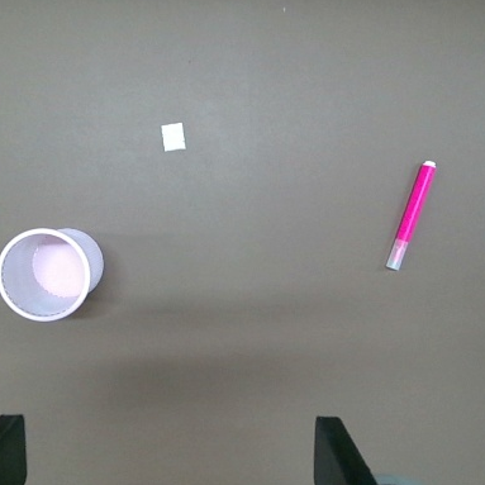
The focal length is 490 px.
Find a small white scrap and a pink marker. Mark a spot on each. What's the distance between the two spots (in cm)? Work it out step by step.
Small white scrap: pixel (171, 132), depth ~ 55.6 cm
Pink marker: pixel (424, 176), depth ~ 55.8 cm
Gap across the image ~ 29.3 cm
Depth gap = 55.8 - 55.6 = 0.2 cm
Total distance = sqrt(gap across the image**2 + depth gap**2) = sqrt(29.3**2 + 0.2**2) = 29.3 cm
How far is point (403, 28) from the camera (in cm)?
55.3
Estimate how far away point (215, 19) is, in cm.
54.6
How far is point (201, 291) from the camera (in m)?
0.575
